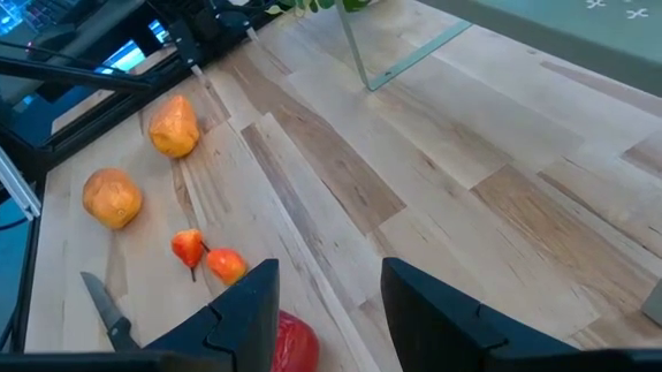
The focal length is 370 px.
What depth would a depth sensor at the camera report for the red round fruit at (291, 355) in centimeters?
The camera depth at the red round fruit at (291, 355) is 22.6 cm.
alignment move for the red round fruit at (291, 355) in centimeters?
The lateral and vertical move bringing the gripper in line with the red round fruit at (291, 355) is 1.7 cm to the left and 10.8 cm down.
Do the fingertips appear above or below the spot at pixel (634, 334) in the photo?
In the photo, the fingertips are above the spot at pixel (634, 334).
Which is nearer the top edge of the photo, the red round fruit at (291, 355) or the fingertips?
The fingertips are closer to the top edge than the red round fruit at (291, 355).
